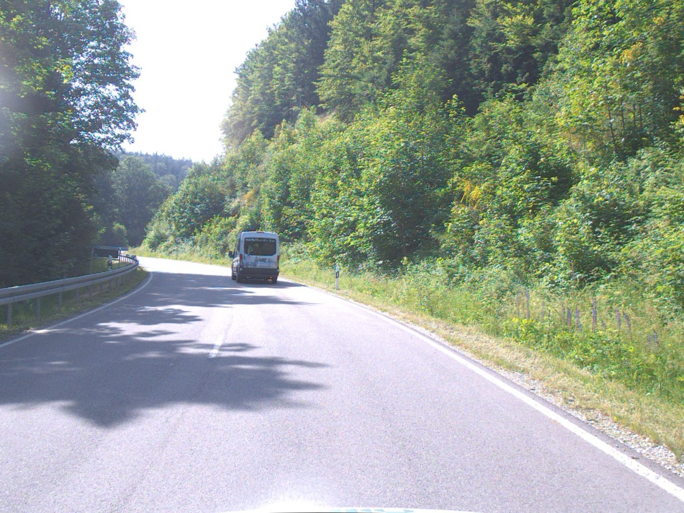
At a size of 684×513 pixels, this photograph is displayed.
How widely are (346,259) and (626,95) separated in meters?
23.7

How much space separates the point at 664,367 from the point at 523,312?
5674mm

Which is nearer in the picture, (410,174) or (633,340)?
(633,340)

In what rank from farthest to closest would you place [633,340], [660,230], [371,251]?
1. [371,251]
2. [660,230]
3. [633,340]

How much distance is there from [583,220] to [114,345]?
1359 centimetres

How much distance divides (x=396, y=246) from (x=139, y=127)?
78.7 ft

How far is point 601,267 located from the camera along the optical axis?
53.8ft

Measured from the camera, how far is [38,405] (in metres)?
6.93

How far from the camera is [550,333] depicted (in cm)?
1302

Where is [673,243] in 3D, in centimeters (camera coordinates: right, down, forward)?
(679, -26, 1433)

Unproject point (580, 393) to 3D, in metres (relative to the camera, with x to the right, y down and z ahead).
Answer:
(2.65, 1.45, 7.76)

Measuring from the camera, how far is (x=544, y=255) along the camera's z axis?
1891 centimetres

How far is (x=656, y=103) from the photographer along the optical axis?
19151 millimetres

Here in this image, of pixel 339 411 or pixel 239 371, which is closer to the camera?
pixel 339 411

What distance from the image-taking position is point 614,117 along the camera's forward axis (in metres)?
25.2

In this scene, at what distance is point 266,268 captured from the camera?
32.8 metres

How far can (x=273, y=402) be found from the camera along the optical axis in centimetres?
721

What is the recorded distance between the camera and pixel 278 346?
1141cm

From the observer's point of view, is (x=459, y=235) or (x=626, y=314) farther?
(x=459, y=235)

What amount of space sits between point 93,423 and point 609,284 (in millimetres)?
11259

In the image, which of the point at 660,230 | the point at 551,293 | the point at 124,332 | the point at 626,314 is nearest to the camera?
the point at 626,314

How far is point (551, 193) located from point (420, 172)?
1333 centimetres

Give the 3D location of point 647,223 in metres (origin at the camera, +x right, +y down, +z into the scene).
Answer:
(7.39, -0.75, 16.89)
